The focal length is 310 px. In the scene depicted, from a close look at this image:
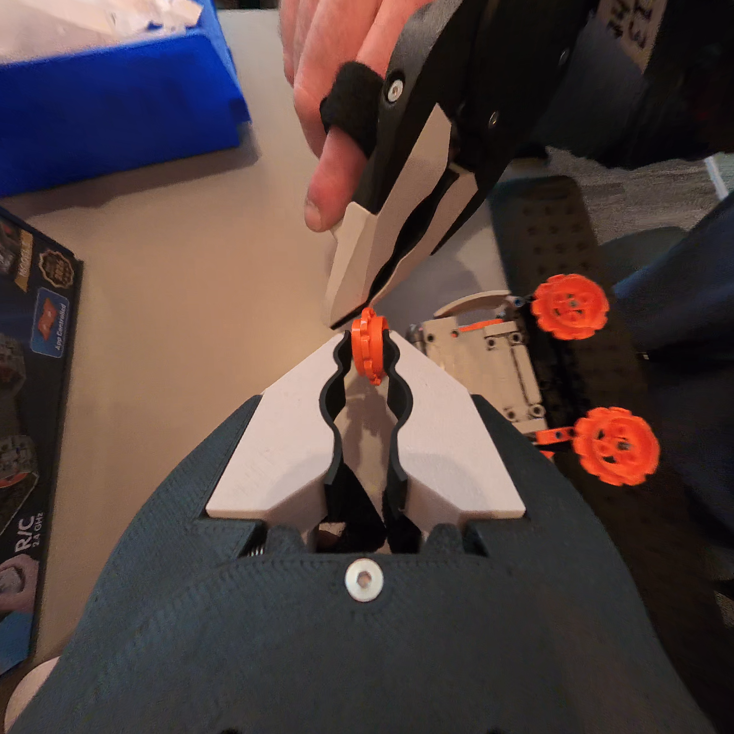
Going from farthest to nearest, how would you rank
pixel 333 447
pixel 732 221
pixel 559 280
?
1. pixel 732 221
2. pixel 559 280
3. pixel 333 447

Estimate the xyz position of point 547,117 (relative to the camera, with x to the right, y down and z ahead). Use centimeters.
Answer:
(17.3, -23.9, 29.5)

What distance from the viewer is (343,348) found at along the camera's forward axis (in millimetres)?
123

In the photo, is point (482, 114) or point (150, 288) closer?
point (482, 114)

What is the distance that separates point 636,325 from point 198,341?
44.5 cm

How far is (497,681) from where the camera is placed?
40 mm

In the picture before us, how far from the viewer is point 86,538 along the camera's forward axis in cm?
24.1

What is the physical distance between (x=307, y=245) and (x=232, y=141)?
0.133m

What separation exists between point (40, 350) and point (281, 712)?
321 mm

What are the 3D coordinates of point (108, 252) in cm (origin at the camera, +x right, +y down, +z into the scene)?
(-24.3, -10.7, 28.9)

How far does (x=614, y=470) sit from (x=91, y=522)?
0.362 metres

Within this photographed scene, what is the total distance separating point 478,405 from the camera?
9.0cm

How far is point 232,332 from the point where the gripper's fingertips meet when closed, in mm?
182

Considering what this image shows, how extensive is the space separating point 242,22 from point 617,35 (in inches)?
17.30

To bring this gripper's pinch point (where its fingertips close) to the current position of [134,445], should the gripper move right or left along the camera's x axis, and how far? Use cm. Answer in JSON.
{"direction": "left", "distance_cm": 19.4}

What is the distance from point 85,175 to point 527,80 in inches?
15.13

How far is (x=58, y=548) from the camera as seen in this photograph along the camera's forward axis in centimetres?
23.8

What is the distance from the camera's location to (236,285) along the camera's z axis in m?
0.293

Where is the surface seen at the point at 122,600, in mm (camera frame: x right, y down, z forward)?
(-40, 38, 50)

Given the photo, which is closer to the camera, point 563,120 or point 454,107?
point 454,107

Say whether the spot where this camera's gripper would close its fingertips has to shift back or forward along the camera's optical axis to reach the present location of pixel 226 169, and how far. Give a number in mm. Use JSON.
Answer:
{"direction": "forward", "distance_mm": 165}

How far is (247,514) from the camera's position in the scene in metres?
0.063

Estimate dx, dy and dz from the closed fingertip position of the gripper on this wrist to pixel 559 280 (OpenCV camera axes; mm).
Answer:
(113, -36, 30)

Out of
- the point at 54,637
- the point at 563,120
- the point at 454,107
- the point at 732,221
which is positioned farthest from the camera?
the point at 563,120

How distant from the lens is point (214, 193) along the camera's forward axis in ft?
1.019

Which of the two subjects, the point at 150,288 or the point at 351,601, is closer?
the point at 351,601

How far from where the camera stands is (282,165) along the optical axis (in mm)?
323
